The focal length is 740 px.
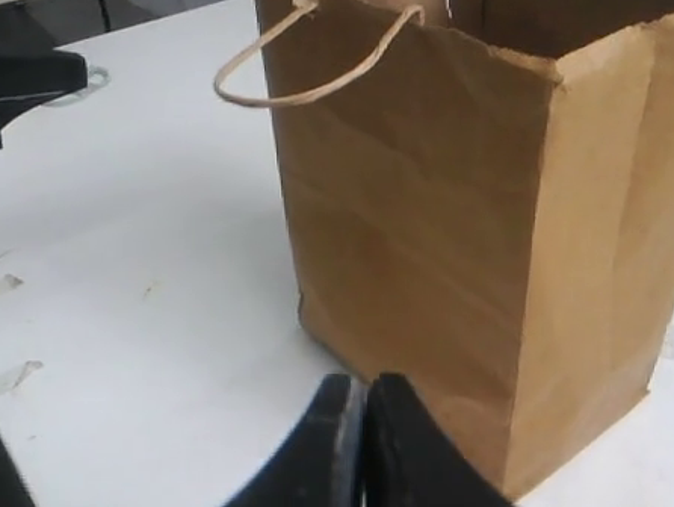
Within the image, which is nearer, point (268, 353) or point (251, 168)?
point (268, 353)

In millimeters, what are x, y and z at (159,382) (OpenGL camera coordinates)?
(-127, -92, -535)

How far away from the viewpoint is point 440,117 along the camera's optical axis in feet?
1.082

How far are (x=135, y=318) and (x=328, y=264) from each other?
0.655 ft

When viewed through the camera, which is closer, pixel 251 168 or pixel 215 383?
pixel 215 383

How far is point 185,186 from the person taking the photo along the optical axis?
2.433 ft

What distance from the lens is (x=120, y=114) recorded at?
875 mm

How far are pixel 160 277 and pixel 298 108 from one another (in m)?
0.260

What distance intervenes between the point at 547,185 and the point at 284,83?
0.174 metres

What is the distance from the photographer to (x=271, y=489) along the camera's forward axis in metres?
0.084

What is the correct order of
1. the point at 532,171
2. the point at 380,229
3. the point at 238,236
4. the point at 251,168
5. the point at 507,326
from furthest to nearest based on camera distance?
the point at 251,168, the point at 238,236, the point at 380,229, the point at 507,326, the point at 532,171

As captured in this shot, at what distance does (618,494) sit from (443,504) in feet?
1.344

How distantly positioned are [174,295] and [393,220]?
27.5cm

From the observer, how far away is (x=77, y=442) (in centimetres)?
49.7

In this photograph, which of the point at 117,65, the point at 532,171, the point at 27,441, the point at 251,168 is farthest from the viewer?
the point at 117,65

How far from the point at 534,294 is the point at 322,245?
167 mm

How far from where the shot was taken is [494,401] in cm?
38.7

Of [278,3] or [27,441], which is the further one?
[27,441]

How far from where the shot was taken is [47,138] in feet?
2.741

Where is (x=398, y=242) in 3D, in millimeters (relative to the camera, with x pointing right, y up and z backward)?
(33, 6, -399)

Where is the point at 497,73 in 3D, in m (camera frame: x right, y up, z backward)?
(0.063, 0.071, -0.293)

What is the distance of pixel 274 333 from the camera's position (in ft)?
1.860

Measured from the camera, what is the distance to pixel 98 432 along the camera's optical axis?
19.78 inches
